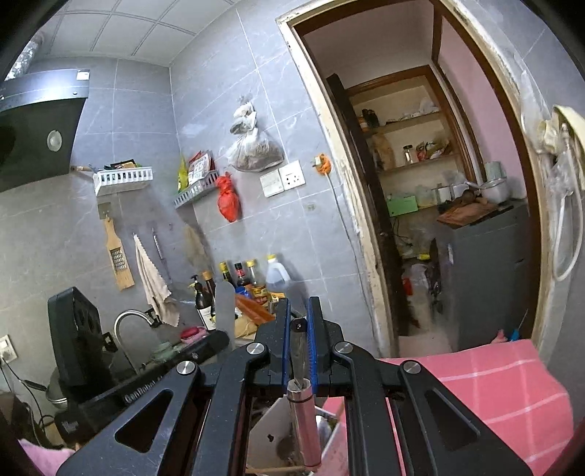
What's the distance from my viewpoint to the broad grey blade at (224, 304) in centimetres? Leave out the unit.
20
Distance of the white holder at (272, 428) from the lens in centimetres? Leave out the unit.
22
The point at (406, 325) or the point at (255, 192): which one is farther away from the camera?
point at (406, 325)
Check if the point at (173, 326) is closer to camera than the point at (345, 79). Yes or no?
Yes
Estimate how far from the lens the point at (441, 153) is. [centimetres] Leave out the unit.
150
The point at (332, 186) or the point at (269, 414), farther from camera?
point at (332, 186)
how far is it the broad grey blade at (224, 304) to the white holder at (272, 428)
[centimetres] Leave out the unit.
18
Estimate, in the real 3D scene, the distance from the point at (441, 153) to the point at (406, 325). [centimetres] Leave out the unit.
146
